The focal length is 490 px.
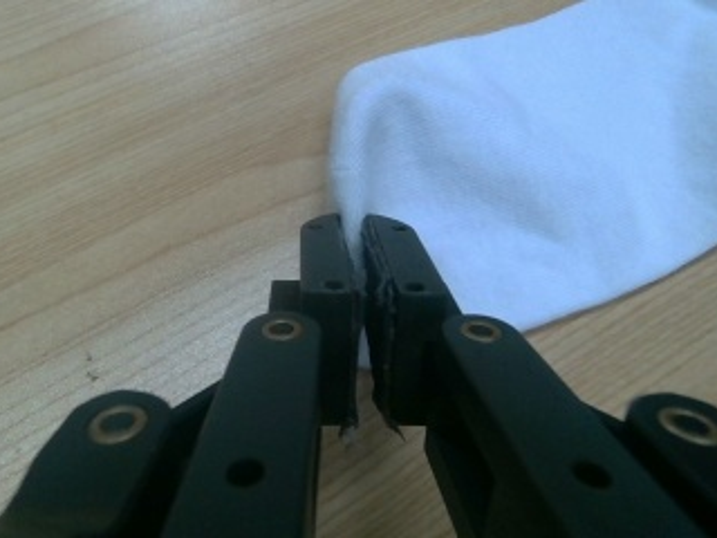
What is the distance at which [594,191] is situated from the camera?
0.128 meters

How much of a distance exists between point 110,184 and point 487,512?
0.108m

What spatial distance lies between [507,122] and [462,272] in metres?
0.041

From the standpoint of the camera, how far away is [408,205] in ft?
0.363

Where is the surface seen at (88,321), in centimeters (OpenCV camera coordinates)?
(-6.1, 1.2, 10.5)

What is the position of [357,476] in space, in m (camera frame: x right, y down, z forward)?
(0.000, 0.043, 0.100)

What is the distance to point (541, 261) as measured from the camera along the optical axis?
0.108m

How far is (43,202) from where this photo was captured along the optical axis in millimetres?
113

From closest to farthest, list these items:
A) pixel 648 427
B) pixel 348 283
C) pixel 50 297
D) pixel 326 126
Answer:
1. pixel 648 427
2. pixel 348 283
3. pixel 50 297
4. pixel 326 126

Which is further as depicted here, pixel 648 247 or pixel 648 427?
pixel 648 247

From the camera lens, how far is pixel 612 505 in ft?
0.161

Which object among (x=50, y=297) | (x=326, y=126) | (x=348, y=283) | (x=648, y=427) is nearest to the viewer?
(x=648, y=427)

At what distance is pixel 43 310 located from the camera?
4.10 inches

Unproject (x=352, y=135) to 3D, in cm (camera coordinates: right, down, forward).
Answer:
(-0.1, -3.0, 11.0)

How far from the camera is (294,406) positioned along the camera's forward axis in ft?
0.197

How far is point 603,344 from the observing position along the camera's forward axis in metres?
0.116

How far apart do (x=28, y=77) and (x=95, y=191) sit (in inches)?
1.67

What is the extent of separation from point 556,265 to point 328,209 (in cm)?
5.3

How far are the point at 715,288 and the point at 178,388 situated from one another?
0.129 metres

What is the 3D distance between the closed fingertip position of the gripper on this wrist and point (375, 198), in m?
0.014

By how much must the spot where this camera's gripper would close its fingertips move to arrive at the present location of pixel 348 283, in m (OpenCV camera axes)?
(0.002, 0.007, -0.026)

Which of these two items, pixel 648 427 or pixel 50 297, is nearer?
pixel 648 427

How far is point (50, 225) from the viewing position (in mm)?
111

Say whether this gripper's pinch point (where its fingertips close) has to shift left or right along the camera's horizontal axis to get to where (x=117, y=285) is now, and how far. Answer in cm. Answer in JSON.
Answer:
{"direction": "left", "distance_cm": 5.2}

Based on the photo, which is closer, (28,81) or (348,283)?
(348,283)

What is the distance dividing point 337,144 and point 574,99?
64 mm

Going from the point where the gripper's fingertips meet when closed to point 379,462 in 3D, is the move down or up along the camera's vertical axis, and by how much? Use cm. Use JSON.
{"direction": "down", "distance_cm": 4.5}
